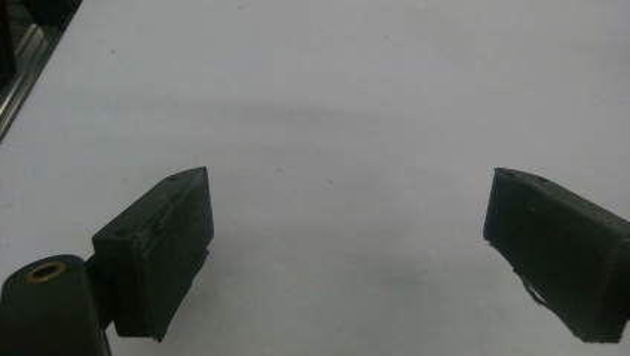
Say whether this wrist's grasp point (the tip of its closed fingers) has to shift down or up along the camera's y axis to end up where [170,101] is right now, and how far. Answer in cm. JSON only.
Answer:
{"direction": "up", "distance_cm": 4.2}

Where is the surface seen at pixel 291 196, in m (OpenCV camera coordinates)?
(-0.009, 0.007, 0.128)

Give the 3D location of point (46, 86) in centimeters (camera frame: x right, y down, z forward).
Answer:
(-11.8, -4.0, 14.0)

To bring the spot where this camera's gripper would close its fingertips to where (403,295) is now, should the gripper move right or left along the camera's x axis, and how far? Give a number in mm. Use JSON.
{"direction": "right", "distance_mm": 22}

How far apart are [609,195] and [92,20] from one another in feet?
0.878

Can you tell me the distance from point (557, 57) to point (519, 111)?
0.224 ft

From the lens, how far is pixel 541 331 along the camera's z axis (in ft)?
0.370

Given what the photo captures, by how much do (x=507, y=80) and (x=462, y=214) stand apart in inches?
3.90

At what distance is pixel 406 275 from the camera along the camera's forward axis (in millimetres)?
118

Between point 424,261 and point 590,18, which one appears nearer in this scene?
point 424,261

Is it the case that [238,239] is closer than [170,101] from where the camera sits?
Yes

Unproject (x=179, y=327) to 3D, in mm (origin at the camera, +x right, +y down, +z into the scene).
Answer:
(-43, 47, 101)

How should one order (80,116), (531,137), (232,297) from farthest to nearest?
(531,137)
(80,116)
(232,297)

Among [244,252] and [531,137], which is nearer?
[244,252]

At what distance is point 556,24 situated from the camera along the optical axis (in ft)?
0.727

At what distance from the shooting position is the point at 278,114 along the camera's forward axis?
0.486 ft

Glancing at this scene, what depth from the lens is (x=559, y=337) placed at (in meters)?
0.113

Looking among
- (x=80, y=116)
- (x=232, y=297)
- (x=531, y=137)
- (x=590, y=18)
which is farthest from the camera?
(x=590, y=18)

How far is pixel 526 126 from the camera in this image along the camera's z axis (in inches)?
6.51

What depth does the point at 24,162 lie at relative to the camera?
12.2cm

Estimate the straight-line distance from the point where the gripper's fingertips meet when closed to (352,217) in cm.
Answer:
1.7

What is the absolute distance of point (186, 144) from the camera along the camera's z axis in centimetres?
13.4

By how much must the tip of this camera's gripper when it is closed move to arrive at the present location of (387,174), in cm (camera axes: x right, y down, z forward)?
(2.1, -0.9, 2.5)

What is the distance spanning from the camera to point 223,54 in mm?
164

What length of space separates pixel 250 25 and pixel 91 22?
80mm

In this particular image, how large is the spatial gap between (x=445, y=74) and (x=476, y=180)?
0.222 feet

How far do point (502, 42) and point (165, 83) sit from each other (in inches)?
7.86
